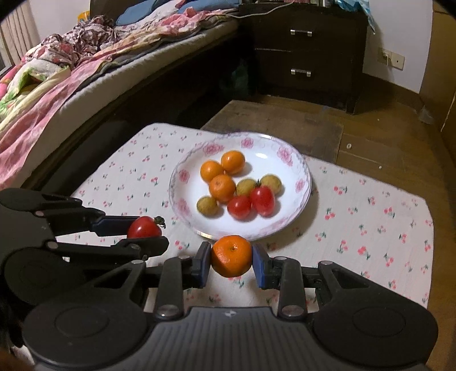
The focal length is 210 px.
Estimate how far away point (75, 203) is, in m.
0.148
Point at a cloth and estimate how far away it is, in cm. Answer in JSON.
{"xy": [364, 224], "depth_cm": 23.3}
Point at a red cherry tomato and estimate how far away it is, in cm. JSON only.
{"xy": [143, 227], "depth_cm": 17.3}
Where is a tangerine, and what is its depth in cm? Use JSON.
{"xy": [231, 252], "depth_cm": 13.5}
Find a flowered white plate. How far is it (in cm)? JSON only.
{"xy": [268, 155], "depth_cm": 31.4}
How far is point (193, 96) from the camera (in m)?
0.651
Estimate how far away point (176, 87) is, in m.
0.568
